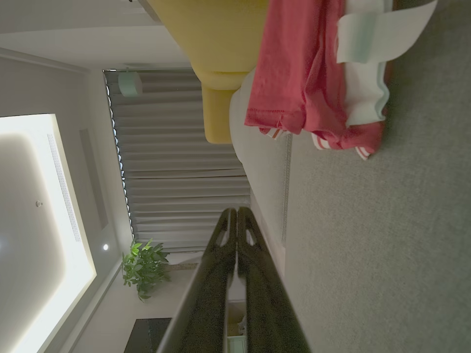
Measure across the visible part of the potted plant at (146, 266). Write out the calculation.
Physical size ≈ 74.9 cm
Endpoints: (125, 284), (164, 252)
Size in pixels = sqrt((164 - 125)^2 + (284 - 252)^2) = 50 px
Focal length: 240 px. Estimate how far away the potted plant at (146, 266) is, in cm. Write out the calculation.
Distance = focal length * physical size / size in pixels = 240 * 74.9 / 50 = 359.5 cm
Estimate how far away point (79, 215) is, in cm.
303.8
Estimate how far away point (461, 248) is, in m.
0.11
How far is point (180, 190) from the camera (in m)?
3.90
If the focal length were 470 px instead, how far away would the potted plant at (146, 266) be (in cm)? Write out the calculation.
Distance = focal length * physical size / size in pixels = 470 * 74.9 / 50 = 704.1 cm
